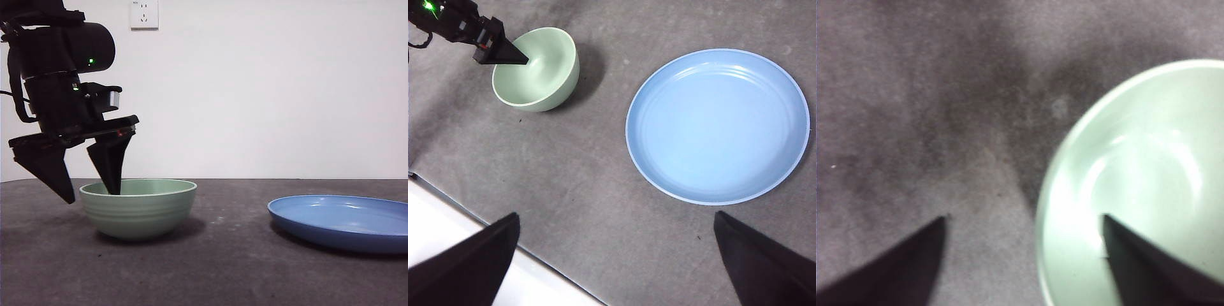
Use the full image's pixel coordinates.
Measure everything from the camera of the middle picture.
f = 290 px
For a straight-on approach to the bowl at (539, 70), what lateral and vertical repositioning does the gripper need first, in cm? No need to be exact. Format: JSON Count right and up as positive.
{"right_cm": -13, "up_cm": 3}
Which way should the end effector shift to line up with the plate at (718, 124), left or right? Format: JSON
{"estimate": "right"}
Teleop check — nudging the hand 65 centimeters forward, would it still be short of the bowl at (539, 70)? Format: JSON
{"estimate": false}
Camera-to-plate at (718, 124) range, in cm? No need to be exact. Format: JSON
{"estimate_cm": 35}
